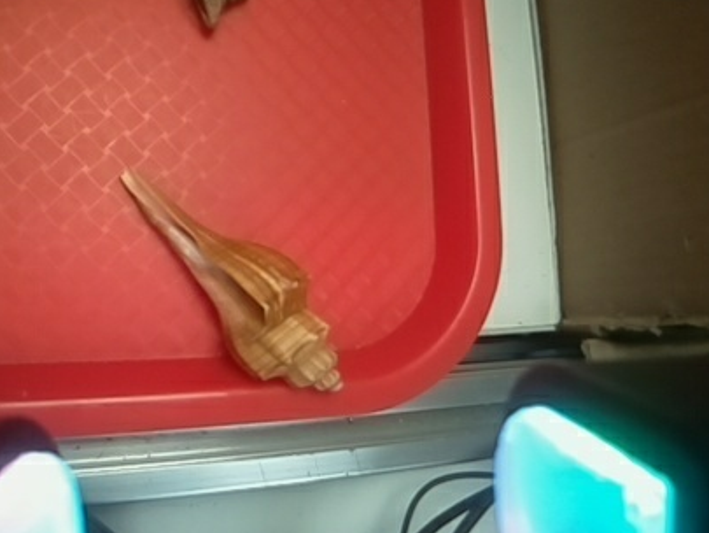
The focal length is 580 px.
camera-to-surface at 652,286 distance: 7.8 inches
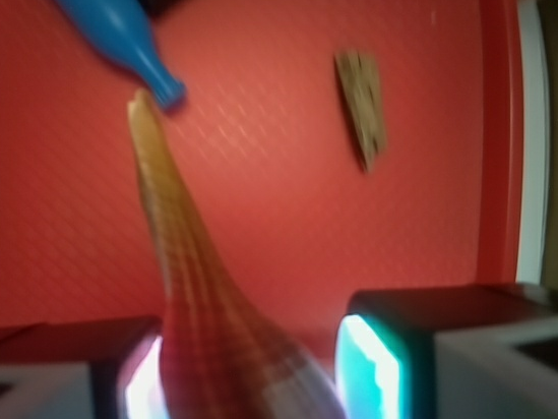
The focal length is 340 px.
camera-to-surface at 393,67 distance: 7.9 inches
